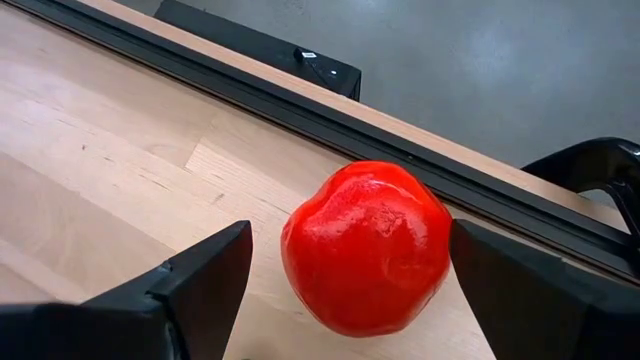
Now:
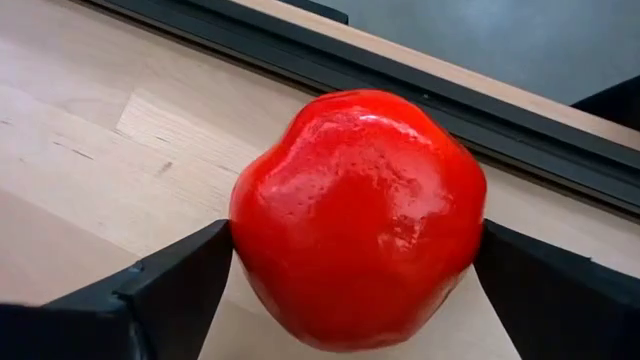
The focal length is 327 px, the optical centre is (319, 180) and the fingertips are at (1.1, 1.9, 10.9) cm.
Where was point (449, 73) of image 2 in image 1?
[429, 142]
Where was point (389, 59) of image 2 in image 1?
[386, 131]
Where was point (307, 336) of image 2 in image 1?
[333, 324]
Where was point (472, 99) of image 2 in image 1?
[442, 161]
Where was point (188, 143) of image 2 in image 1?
[238, 181]
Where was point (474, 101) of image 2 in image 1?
[443, 163]
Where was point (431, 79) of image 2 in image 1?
[415, 146]
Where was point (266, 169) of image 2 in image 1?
[308, 213]
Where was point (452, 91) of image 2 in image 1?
[428, 155]
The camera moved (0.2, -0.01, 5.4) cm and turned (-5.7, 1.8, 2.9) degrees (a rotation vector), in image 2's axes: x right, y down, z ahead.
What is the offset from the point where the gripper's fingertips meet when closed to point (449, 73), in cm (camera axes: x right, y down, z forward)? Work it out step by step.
Same point in image 1: (429, 142)
Lens distortion: small
Corrected for the turn = (429, 142) rotated by (5.7, -1.8, -2.9) degrees = (417, 104)
Shift in x = 417 − 449 = -32 px
Pixels from centre = 417 − 319 = 98 px
Depth = (focal length × move right − pixels from centre × move ahead) / shift = (327 × 0.2 − 98 × 5.4) / (-32) = (65.4 − 529.2) / (-32) = -463.8 / (-32) = 14.5 cm
Right of the camera = (x − centre x) × depth / focal length = (449 − 319) × 14.5 / 327 = 5.8 cm
Down from the camera = (y − centre y) × depth / focal length = (73 − 180) × 14.5 / 327 = -4.7 cm
Offset = (right, down, depth) − fingertips = (5.8, -4.7, 14.5) − (1.1, 1.9, 10.9) = (4.7, -6.6, 3.6) cm
If I closed now, would that point be between the fingertips? no
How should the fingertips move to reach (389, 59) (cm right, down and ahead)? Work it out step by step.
Same point in image 1: (386, 131)
Lens distortion: small
Corrected for the turn = (386, 131) rotated by (5.7, -1.8, -2.9) degrees = (373, 94)
Shift in y = 94 − 59 = 35 px
Pixels from centre = 94 − 180 = -86 px
Depth = (focal length × move down − pixels from centre × move ahead) / shift = (327 × (-0.01) − (-86) × 5.4) / 35 = (-3.27 − (-464.4)) / 35 = 461.13 / 35 = 13.2 cm
Right of the camera = (x − centre x) × depth / focal length = (389 − 319) × 13.2 / 327 = 2.8 cm
Down from the camera = (y − centre y) × depth / focal length = (59 − 180) × 13.2 / 327 = -4.9 cm
Offset = (right, down, depth) − fingertips = (2.8, -4.9, 13.2) − (1.1, 1.9, 10.9) = (1.7, -6.8, 2.3) cm
If I closed now, would that point be between the fingertips? no
